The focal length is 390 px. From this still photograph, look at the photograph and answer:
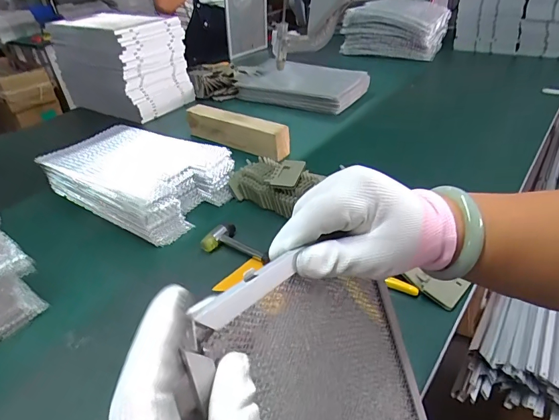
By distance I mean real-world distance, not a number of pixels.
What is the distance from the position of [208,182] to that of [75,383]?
36.7 centimetres

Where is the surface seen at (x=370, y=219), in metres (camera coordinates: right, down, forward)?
(0.059, 0.006, 0.253)

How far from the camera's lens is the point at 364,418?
0.309m

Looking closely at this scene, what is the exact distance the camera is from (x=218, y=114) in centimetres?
89.3

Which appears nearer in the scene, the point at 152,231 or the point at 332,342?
the point at 332,342

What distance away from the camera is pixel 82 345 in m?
0.483

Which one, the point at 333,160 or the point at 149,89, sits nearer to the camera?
the point at 149,89

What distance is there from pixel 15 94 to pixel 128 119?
1.589m

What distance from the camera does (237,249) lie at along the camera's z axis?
590mm

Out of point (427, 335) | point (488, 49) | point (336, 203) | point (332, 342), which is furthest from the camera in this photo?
point (488, 49)

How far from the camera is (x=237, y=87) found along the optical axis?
1.128 m

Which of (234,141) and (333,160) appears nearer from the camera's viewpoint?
(234,141)

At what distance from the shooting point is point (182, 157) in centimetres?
72.0

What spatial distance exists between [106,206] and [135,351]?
560 millimetres

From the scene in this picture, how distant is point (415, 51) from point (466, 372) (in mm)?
1104

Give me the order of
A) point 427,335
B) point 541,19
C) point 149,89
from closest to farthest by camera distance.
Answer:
point 427,335
point 149,89
point 541,19

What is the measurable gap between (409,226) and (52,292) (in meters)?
0.515

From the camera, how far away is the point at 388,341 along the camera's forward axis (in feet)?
1.134

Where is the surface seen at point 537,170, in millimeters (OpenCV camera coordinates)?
(701, -108, 1059)

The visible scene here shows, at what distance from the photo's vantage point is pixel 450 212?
0.916ft

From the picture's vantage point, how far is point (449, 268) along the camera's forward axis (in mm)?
289

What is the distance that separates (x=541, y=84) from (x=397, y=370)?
57.51 inches

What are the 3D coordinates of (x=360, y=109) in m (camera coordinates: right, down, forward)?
(0.233, -0.289, 1.116)
